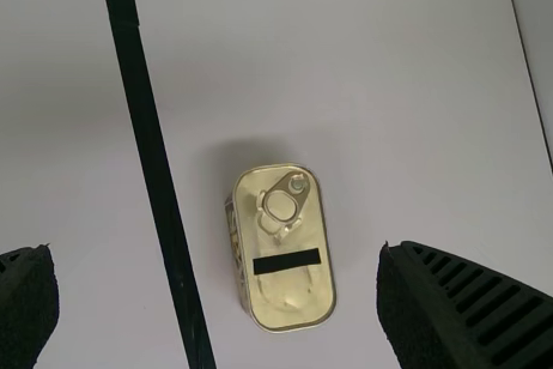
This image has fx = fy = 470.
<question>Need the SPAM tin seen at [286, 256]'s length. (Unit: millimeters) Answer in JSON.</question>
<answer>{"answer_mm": 101}</answer>
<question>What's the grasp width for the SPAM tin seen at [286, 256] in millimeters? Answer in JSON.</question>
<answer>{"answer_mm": 58}</answer>
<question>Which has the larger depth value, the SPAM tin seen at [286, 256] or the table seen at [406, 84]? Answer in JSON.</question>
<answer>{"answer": "table"}</answer>
